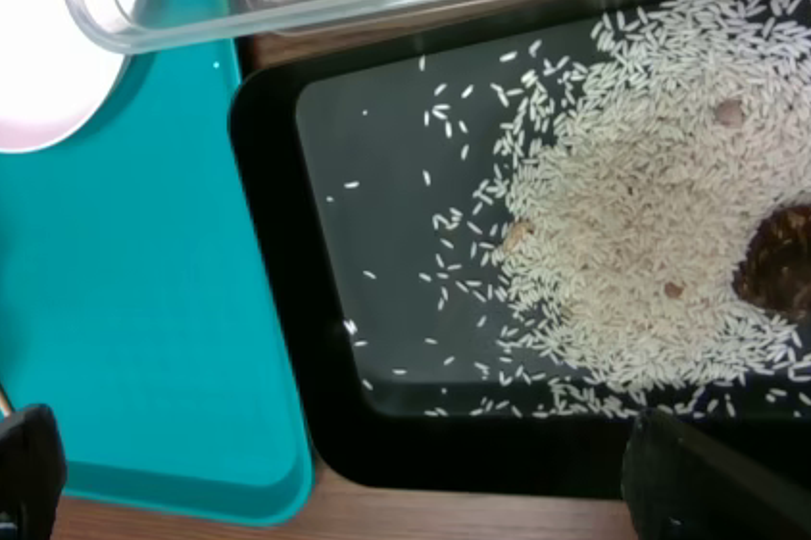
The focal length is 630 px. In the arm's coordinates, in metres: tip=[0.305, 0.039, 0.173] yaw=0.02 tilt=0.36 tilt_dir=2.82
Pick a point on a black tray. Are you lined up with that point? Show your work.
Black tray: pixel (327, 116)
Where the gripper would land: (488, 172)
Offset right in the picture ≈ -0.071 m
Offset up in the picture ≈ 0.018 m
Picture right, in the arm's axes = (cos(yaw), sin(yaw)) = (cos(0.02), sin(0.02)) = (1.000, 0.020)
Picture up, in the arm's axes = (-sin(yaw), cos(yaw)) = (-0.020, 1.000)
Move = offset right * picture right + offset up * picture up = -0.071 * (1.000, 0.020) + 0.018 * (-0.020, 1.000) = (-0.071, 0.017) m
Goal = tip + move = (0.305, 0.039) + (-0.071, 0.017) = (0.234, 0.056) m
Length of the move = sqrt((-0.071)^2 + 0.017^2) = 0.073 m
Lined up (within 0.02 m)? 0.073 >= 0.02, so no
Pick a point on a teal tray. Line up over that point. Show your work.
Teal tray: pixel (87, 237)
Where the gripper would land: (488, 172)
Offset right in the picture ≈ -0.214 m
Offset up in the picture ≈ -0.057 m
Picture right, in the arm's axes = (cos(yaw), sin(yaw)) = (cos(0.02), sin(0.02)) = (1.000, 0.020)
Picture up, in the arm's axes = (-sin(yaw), cos(yaw)) = (-0.020, 1.000)
Move = offset right * picture right + offset up * picture up = -0.214 * (1.000, 0.020) + (-0.057) * (-0.020, 1.000) = (-0.213, -0.061) m
Goal = tip + move = (0.305, 0.039) + (-0.213, -0.061) = (0.092, -0.022) m
Length of the move = sqrt((-0.213)^2 + (-0.061)^2) = 0.222 m
Already lined up (within 0.02 m)? 0.222 >= 0.02, so no
